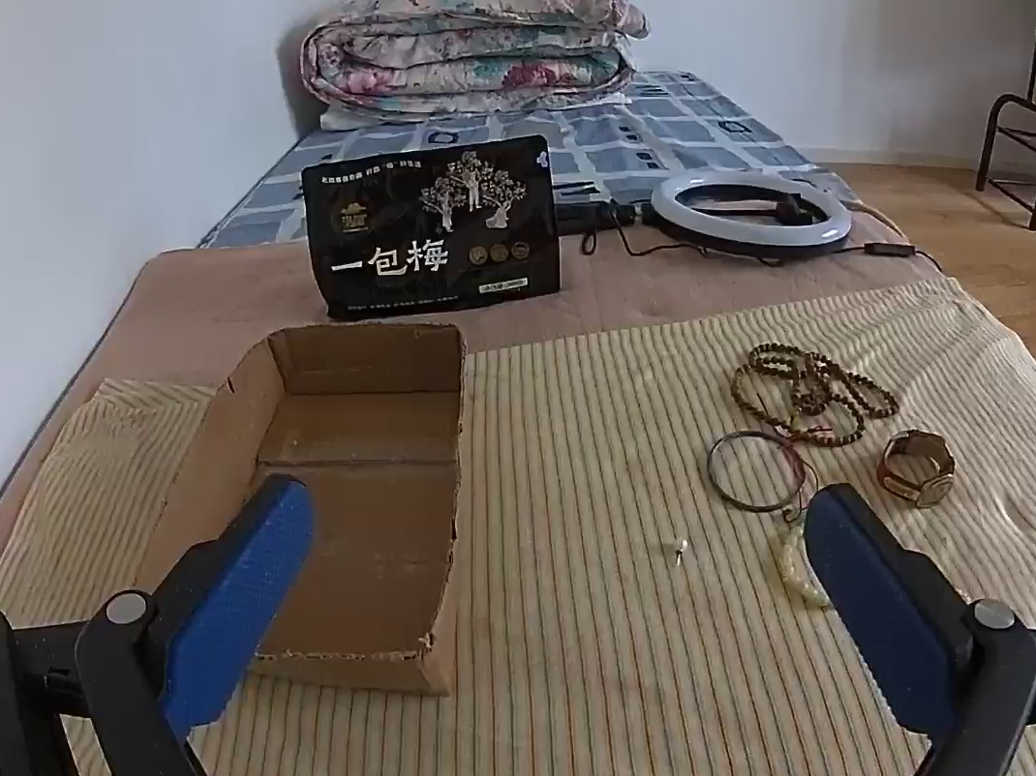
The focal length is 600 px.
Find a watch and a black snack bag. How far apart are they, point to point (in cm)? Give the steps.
Watch: at (918, 467), depth ≈ 36.6 cm
Black snack bag: at (430, 231), depth ≈ 54.9 cm
Difference across the image ≈ 42.5 cm
Depth difference = 54.9 - 36.6 = 18.3 cm
Distance = sqrt(difference across the image^2 + depth difference^2) = sqrt(42.5^2 + 18.3^2) = 46.3 cm
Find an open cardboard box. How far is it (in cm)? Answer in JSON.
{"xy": [356, 467], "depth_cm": 38.9}
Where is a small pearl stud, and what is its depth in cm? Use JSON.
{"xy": [679, 549], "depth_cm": 33.1}
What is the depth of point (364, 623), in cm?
28.8
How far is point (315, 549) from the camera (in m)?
0.332
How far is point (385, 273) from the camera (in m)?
0.549
